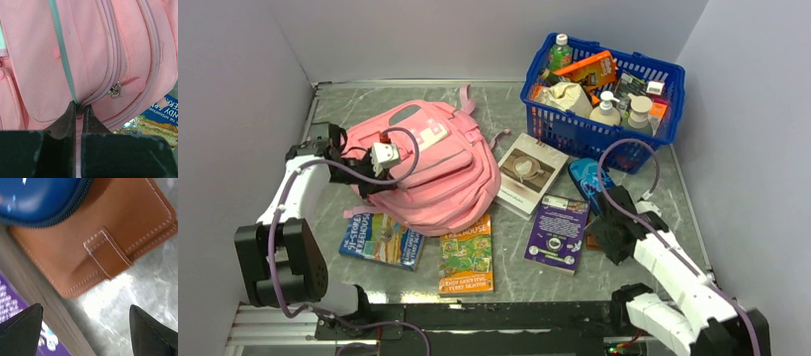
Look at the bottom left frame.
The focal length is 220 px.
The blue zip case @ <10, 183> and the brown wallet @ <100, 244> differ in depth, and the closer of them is the blue zip case.
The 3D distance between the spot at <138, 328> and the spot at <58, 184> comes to 9 cm.
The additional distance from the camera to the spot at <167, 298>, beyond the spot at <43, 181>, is 6 cm.
